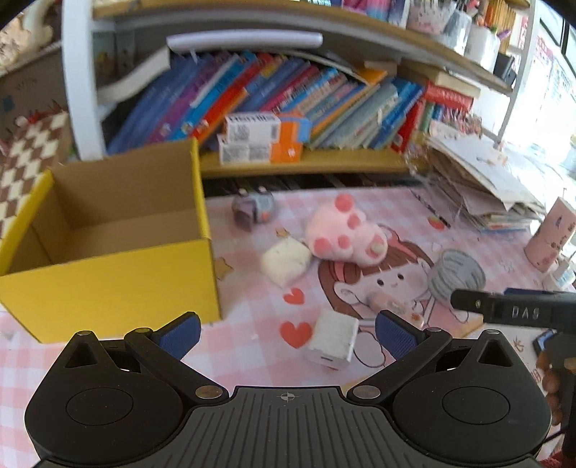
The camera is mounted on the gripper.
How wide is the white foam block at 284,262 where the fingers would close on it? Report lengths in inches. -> 2.3
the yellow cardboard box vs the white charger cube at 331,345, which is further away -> yellow cardboard box
